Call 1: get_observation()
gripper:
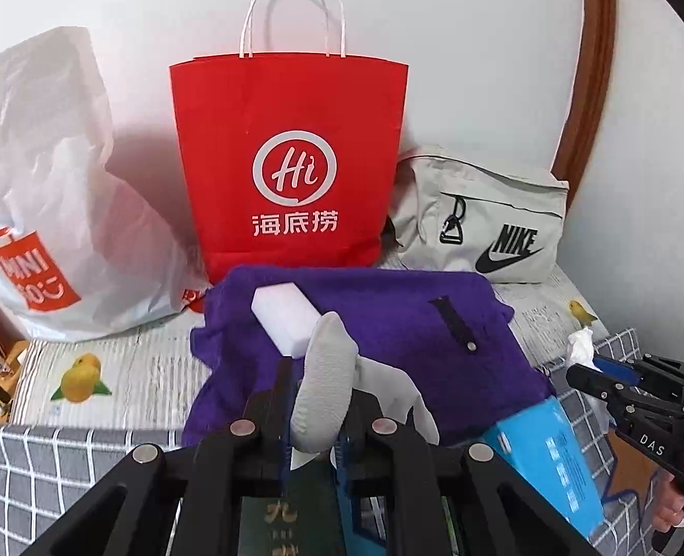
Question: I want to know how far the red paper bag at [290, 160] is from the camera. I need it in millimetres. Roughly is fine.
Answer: About 296 mm from the camera.

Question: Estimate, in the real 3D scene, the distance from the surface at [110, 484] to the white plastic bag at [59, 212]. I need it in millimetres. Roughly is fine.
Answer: About 235 mm, straight-line.

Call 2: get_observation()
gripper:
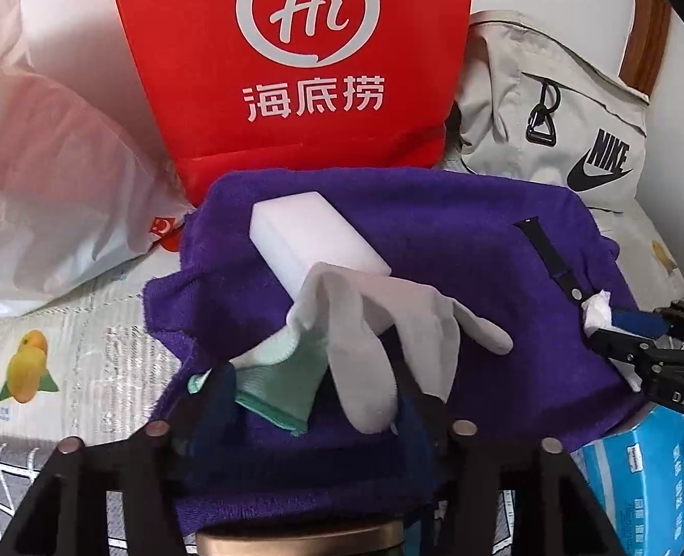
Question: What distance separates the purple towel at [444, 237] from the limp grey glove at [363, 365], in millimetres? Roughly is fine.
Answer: Best guess: 161 mm.

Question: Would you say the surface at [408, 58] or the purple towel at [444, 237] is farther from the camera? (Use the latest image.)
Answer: the purple towel at [444, 237]

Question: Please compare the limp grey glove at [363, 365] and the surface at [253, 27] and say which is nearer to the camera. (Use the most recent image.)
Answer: It's the limp grey glove at [363, 365].

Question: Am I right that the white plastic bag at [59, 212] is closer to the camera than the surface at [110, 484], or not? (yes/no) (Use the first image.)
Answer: no

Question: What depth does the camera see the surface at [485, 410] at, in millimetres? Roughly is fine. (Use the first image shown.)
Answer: I'd estimate 289 mm.

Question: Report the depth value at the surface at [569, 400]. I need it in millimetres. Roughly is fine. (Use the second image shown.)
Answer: Roughly 165 mm from the viewpoint.

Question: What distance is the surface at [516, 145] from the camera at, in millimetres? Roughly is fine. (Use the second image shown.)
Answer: It's 237 mm away.

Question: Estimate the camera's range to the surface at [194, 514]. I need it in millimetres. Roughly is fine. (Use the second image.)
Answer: It's about 87 mm away.

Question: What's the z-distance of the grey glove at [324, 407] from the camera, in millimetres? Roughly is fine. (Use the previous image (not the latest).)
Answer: Looks like 85 mm.

